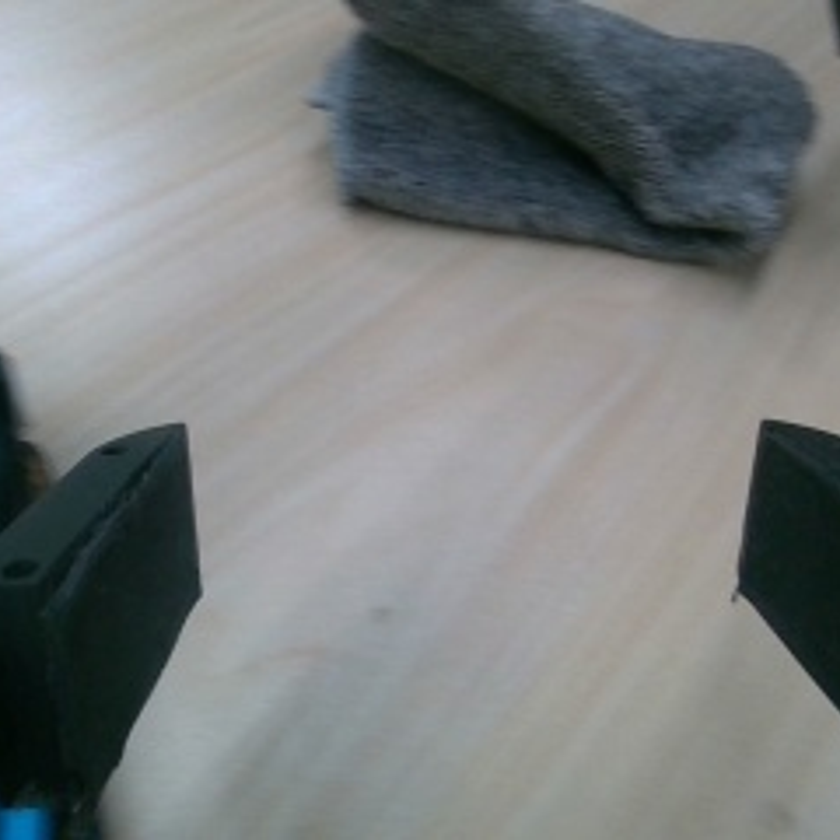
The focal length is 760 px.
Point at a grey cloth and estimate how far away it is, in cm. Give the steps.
Location: (540, 120)
Opposite edges: (328, 80), (797, 160)
Span in pixels = √((797 - 328)² + (160 - 80)²) = 476 px
Physical span ≈ 13.7 cm
Depth = focal length × physical span / span in pixels = 760 × 13.7 / 476 = 21.9 cm
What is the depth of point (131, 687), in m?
0.075
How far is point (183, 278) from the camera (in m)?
0.210
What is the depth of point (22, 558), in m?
0.066
